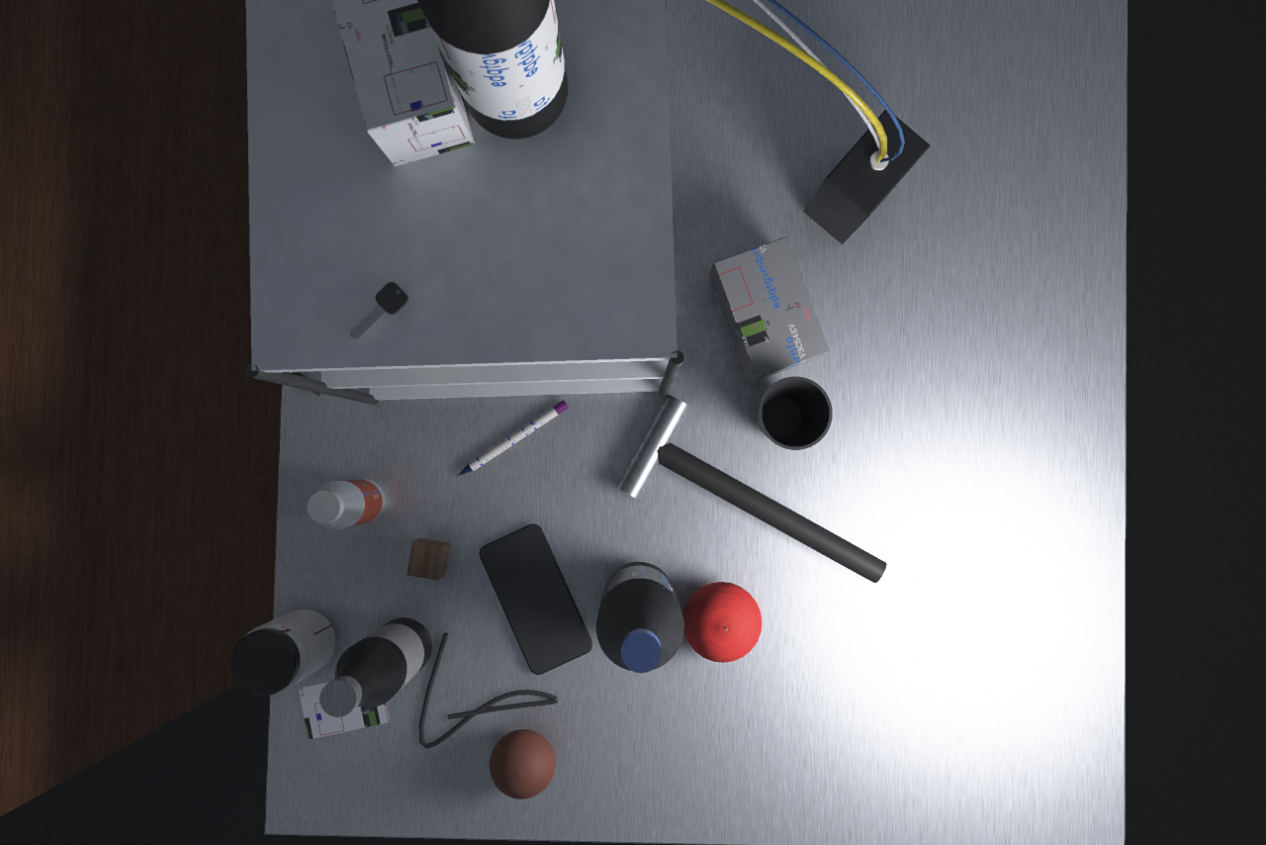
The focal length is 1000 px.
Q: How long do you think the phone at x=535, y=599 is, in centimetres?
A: 14.5 cm
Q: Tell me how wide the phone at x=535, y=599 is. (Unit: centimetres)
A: 7.1 cm
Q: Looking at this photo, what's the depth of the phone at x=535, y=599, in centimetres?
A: 103.6 cm
